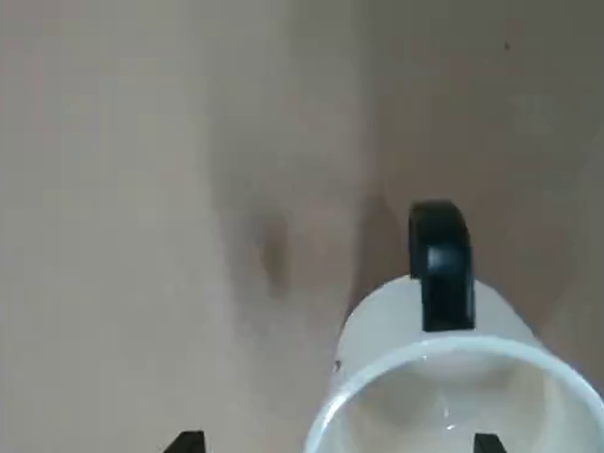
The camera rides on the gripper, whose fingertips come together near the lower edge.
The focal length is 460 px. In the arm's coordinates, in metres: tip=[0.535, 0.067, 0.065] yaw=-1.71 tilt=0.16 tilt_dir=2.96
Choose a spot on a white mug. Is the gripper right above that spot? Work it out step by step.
White mug: at (460, 439)
Going straight down, the gripper lands at: (352, 357)
Error right in the picture ≈ 0.050 m
Error up in the picture ≈ -0.033 m
Picture right, in the arm's axes = (cos(yaw), sin(yaw)) = (cos(-1.71), sin(-1.71)) = (-0.139, -0.990)
Picture up, in the arm's axes = (-sin(yaw), cos(yaw)) = (0.990, -0.139)
Move = error right · picture right + error up · picture up = 0.050 · (-0.139, -0.990) + (-0.033) · (0.990, -0.139) = (-0.040, -0.045) m
New position = tip + move = (0.535, 0.067) + (-0.040, -0.045) = (0.495, 0.022) m
Distance to move = √((-0.040)² + (-0.045)²) = 0.060 m
Lined up (within 0.02 m)? 0.060 ≥ 0.02, so no
